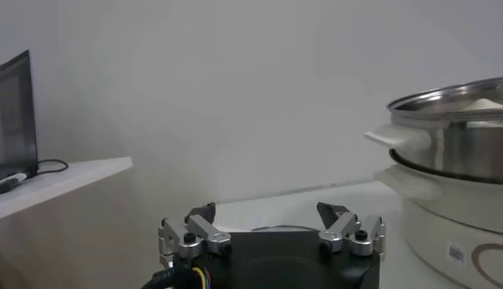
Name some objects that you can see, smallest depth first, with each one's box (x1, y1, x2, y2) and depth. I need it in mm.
1. white electric steamer pot: [365, 78, 503, 289]; 269 mm
2. white shelf: [214, 182, 461, 289]; 356 mm
3. white shelf: [0, 157, 132, 218]; 369 mm
4. black laptop: [0, 50, 38, 179]; 487 mm

